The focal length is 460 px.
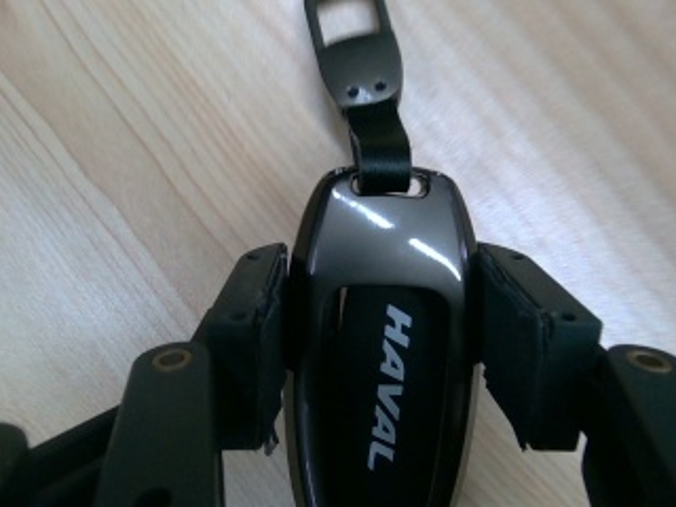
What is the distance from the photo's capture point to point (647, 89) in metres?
0.123

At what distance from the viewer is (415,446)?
8.4 cm

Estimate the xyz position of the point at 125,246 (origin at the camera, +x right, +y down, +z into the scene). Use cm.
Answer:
(-6.1, -0.2, 13.2)

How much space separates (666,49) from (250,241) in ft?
0.410

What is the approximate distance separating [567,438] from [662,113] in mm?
98

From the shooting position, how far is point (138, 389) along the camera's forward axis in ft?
0.201

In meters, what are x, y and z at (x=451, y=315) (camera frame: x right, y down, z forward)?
(0.020, 0.011, 0.083)

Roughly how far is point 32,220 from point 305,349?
0.100 meters

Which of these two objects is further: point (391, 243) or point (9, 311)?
point (9, 311)

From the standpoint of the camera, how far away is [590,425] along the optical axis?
68mm

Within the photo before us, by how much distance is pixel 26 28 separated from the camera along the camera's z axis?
0.135 m

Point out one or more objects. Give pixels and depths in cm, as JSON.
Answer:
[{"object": "dark key fob", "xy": [381, 349], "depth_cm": 8.4}]

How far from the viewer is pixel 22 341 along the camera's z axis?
0.133m

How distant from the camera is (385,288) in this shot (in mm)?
83

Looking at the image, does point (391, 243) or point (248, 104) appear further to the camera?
point (248, 104)

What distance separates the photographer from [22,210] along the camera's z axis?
0.439 feet

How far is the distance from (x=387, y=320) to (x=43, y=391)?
110 millimetres

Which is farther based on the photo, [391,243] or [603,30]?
[603,30]
